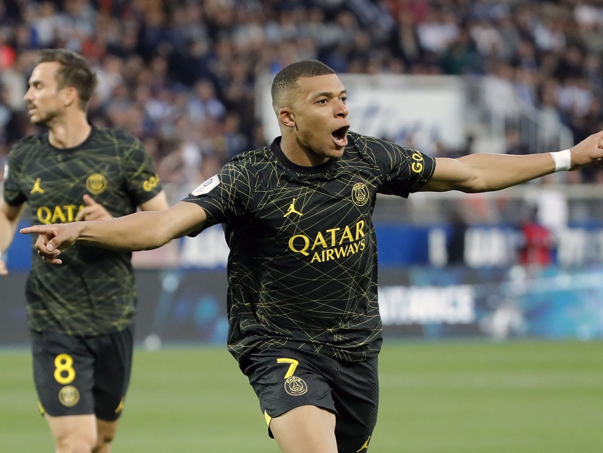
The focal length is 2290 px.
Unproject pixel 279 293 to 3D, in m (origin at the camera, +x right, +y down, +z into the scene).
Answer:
(-0.10, 0.31, 10.61)

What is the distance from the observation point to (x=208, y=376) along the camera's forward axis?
27.7 metres

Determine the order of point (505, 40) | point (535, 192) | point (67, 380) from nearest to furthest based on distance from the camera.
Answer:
point (67, 380) < point (535, 192) < point (505, 40)

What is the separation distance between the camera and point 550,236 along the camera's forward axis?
136ft

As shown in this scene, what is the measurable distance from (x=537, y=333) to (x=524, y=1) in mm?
20196

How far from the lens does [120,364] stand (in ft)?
43.6

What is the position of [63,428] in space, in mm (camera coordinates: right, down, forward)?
(-1306, 1102, 12544)

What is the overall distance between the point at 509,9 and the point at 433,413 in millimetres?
33349

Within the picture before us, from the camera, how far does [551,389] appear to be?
83.7 ft

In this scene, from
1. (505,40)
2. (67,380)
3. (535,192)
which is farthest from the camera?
(505,40)

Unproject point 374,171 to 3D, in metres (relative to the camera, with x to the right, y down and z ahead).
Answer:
(0.35, -0.26, 10.91)

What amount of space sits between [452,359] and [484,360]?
1.71 feet

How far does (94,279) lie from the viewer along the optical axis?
518 inches

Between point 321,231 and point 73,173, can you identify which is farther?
point 73,173

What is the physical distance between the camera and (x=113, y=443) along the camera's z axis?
1938 centimetres

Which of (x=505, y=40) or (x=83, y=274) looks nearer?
(x=83, y=274)

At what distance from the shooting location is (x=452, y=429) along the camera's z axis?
67.1 feet

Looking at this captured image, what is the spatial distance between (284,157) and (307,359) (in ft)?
3.15

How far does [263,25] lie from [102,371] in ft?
114

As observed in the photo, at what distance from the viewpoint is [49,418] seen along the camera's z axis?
41.9 ft

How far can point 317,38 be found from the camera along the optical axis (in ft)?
159

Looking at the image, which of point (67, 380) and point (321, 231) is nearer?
point (321, 231)

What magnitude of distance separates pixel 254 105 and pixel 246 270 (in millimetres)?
32886
